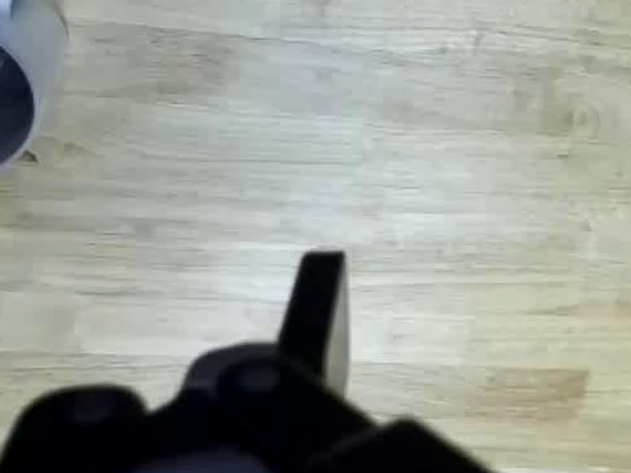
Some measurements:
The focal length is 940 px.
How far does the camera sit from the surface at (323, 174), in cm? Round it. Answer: Roughly 68 cm
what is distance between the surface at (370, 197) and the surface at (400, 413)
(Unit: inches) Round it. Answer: Roughly 8 in
